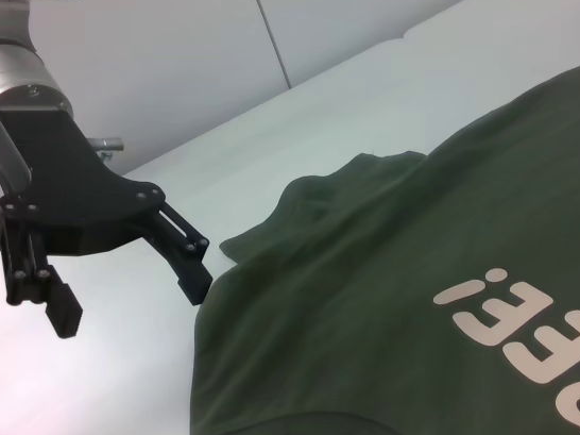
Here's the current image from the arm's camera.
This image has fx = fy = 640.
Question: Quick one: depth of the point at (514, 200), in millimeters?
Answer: 475

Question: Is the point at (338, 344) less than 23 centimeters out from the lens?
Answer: no

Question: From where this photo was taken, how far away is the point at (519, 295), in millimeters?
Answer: 394

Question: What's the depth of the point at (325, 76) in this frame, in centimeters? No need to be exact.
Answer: 86

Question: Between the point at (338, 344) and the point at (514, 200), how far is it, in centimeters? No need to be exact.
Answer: 17

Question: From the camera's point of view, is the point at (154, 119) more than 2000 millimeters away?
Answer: no

